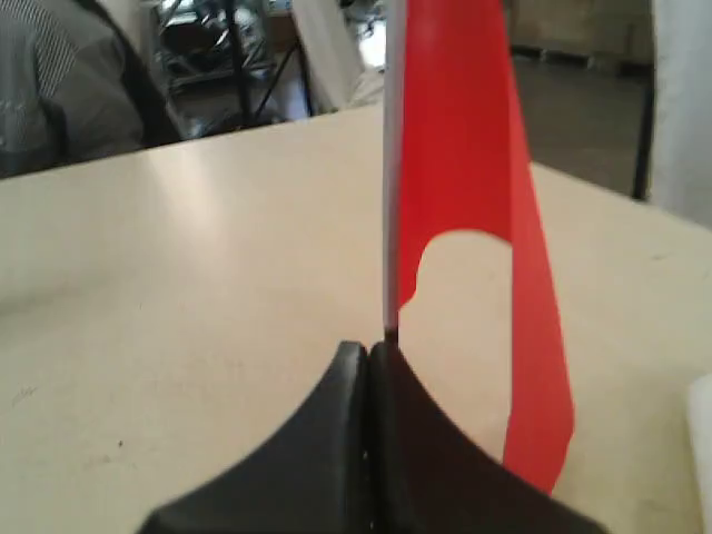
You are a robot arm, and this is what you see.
| pixel x=105, y=414/pixel x=62, y=210 farther from lens | pixel x=62, y=210 |
| pixel x=140, y=168 observed depth | 69 cm |
| deeper of pixel x=256, y=257 and pixel x=285, y=386 | pixel x=256, y=257 |
| pixel x=29, y=307 observed depth | 43 cm |
| estimated depth of pixel x=240, y=251 | 48 cm |
